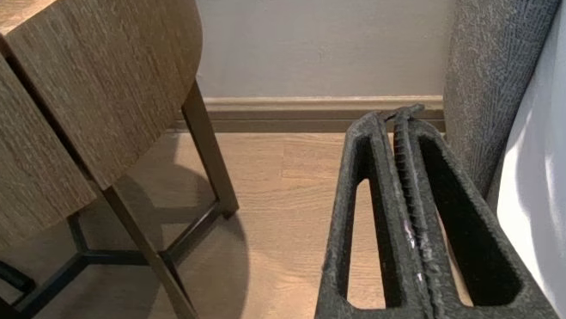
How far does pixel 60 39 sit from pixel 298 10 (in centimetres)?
45.2

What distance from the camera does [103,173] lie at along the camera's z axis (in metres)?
0.391

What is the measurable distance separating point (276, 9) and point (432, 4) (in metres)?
0.203

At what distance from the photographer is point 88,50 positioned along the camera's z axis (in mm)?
336

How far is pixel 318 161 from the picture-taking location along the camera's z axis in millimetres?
880

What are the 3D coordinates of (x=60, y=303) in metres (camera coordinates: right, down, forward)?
(-0.303, 0.195, 0.774)

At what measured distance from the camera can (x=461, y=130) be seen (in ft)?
1.914

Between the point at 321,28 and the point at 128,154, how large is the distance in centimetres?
41.8

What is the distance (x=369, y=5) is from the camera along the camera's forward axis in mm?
700

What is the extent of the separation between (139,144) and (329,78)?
47.1 cm

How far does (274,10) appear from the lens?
731 mm

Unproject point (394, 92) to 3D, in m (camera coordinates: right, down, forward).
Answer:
(0.171, -0.103, 0.830)

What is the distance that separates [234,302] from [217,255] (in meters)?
0.076

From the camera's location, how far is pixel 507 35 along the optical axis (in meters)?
0.394

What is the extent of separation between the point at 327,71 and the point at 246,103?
0.503 feet

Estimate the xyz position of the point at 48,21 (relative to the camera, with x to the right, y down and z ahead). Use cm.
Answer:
(-13.1, -7.7, 30.8)

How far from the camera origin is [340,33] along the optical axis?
74.8cm

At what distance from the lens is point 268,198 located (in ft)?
2.774
